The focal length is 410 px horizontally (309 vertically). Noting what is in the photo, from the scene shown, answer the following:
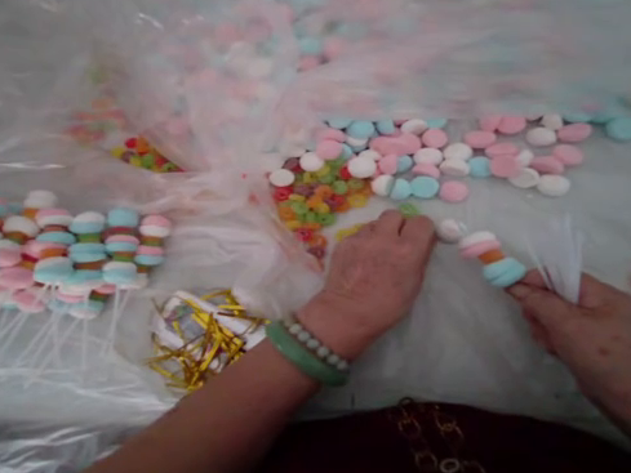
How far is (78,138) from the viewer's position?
1.485 ft

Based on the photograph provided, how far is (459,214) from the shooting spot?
14.69 inches

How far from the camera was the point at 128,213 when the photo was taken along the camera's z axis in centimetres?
39.5

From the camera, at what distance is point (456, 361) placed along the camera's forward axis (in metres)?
0.331

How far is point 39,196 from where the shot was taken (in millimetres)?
394

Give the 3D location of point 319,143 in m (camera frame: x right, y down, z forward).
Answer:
(0.004, -0.115, 0.369)

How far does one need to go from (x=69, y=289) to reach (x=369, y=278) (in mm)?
268

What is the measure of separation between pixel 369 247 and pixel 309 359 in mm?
108

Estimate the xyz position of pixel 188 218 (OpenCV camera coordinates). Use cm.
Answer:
(-12.5, -2.5, 40.9)

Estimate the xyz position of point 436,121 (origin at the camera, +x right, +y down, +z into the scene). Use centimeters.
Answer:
(11.7, -15.0, 38.3)

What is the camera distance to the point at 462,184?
1.208 feet

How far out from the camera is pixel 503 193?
37.2 centimetres

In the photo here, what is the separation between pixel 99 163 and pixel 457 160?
0.341m

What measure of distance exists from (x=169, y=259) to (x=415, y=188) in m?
0.250

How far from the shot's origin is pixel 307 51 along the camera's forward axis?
0.334 metres

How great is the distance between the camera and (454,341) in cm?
33.7
